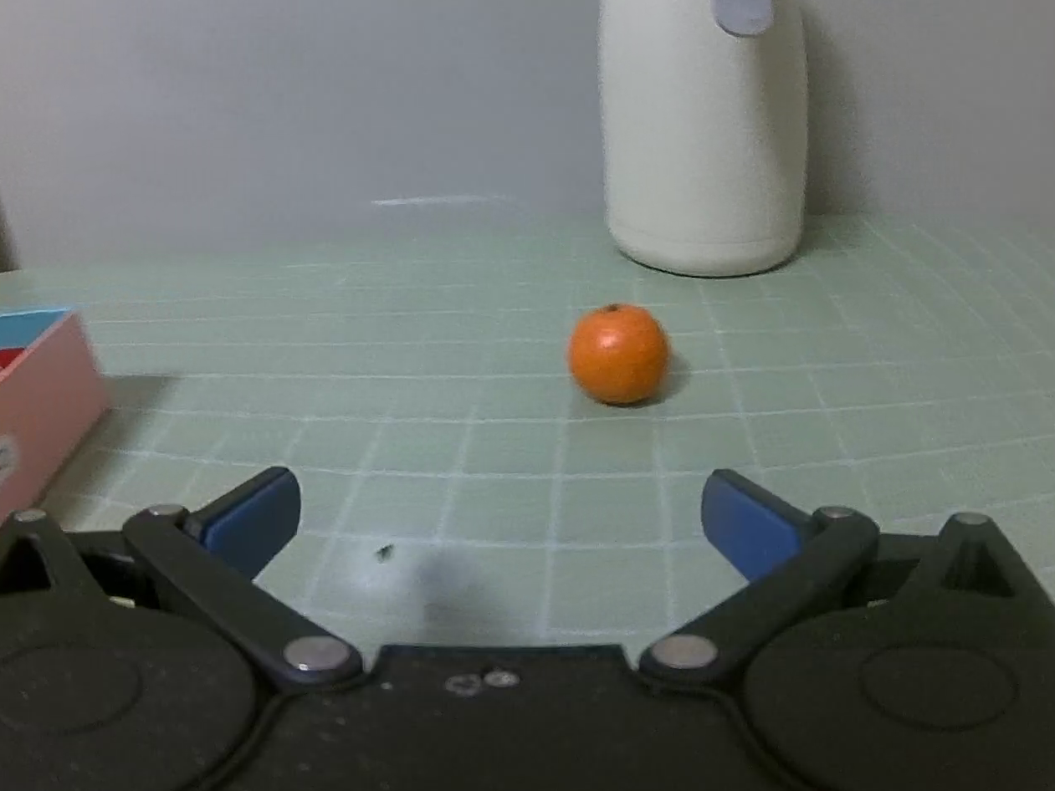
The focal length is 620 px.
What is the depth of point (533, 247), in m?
0.420
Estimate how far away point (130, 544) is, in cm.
7.6
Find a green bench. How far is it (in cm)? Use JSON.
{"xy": [936, 394], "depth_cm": 22.4}
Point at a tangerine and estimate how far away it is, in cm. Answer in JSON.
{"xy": [618, 352], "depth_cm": 23.6}
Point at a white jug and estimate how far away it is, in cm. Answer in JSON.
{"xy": [703, 93], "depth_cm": 29.6}
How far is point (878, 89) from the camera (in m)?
0.389
